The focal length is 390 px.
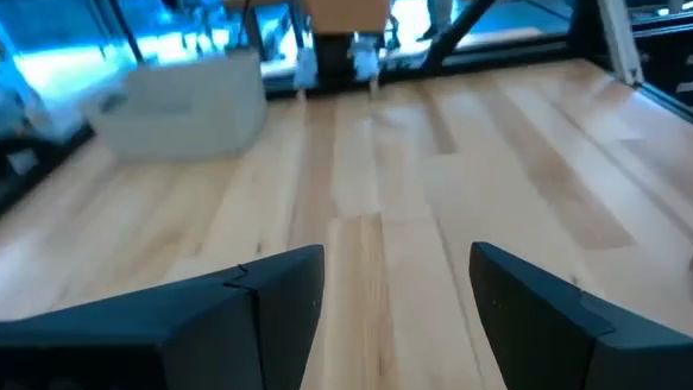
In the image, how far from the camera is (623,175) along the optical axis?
1.056ft

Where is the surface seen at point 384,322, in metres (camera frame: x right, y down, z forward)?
(0.024, 0.081, 0.243)

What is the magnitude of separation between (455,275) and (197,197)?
26.6cm

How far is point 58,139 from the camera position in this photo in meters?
0.513

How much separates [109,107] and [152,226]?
22.6 centimetres

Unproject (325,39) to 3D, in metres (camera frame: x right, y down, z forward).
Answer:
(-0.030, -0.218, 0.542)

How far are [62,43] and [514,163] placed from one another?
15.659 feet

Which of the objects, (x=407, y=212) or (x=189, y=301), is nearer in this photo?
(x=189, y=301)

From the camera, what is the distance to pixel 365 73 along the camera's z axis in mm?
557

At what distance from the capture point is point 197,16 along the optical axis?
3.559 m

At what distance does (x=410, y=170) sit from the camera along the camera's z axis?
376 millimetres

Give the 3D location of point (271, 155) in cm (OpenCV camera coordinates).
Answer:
(-8.5, -4.6, 44.5)

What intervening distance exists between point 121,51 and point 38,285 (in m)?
4.251

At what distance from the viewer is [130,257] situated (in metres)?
0.335

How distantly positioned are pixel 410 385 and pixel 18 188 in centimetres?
48.8

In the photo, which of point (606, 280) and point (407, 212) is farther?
point (407, 212)

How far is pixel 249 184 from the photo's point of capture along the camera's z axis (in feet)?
1.311

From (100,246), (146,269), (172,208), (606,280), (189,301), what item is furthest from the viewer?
(172,208)

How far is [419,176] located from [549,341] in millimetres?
304

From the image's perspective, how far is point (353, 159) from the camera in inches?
16.08

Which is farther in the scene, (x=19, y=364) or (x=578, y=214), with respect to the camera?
(x=578, y=214)

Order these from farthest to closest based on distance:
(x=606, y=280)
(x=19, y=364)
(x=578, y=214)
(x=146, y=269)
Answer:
(x=146, y=269) → (x=578, y=214) → (x=606, y=280) → (x=19, y=364)

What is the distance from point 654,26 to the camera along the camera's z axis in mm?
533
